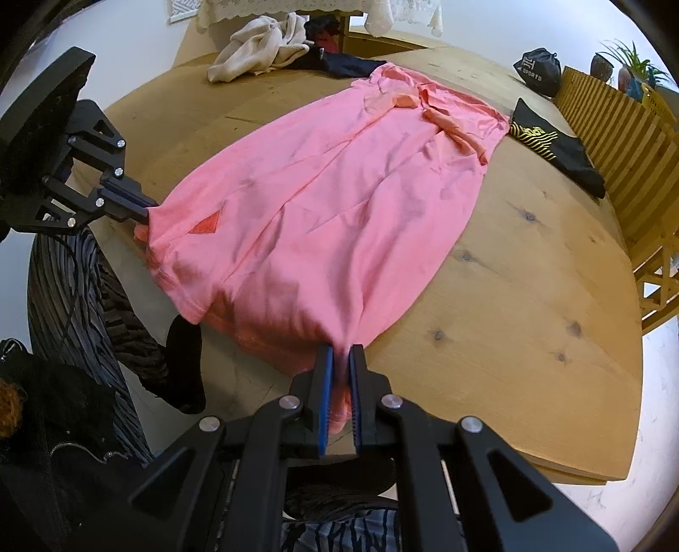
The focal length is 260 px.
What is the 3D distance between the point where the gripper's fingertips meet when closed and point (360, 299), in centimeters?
3.6

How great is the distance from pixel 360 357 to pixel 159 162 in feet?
1.06

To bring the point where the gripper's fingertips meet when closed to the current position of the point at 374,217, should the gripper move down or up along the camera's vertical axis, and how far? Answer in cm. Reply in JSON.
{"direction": "up", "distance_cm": 8.5}

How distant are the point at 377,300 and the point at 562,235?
265 millimetres

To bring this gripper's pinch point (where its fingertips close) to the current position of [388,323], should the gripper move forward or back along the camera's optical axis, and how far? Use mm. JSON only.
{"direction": "forward", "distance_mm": 26}

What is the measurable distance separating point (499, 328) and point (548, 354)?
57 mm

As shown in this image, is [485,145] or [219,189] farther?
[485,145]

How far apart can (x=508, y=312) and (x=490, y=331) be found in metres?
0.03

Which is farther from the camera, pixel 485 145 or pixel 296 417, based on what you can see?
pixel 485 145

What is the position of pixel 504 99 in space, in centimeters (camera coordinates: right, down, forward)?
(47.7, -53.0, 50.2)

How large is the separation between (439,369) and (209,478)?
141 millimetres

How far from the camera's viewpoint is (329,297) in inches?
5.88

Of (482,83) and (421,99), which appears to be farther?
(482,83)

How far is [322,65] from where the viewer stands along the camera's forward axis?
41.0 centimetres

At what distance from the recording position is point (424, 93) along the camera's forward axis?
33.6 centimetres

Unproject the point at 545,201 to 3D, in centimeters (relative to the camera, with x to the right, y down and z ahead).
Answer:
(27.5, -10.9, 25.6)

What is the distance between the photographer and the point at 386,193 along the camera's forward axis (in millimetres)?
204

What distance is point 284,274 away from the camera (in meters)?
0.15

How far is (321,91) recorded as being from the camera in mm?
344

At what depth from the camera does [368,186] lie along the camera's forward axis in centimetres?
21.2

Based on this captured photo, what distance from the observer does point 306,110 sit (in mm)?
276

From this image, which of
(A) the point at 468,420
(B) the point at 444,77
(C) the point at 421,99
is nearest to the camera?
(A) the point at 468,420

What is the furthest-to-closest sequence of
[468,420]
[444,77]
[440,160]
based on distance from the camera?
[444,77]
[440,160]
[468,420]

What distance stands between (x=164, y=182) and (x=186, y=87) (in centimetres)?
42.1

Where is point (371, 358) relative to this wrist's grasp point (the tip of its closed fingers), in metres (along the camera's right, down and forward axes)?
(0.018, 0.009, 0.023)

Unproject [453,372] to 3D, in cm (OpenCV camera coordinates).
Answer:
(7.2, 5.8, 15.0)

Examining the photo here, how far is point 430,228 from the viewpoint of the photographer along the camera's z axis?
0.19 meters
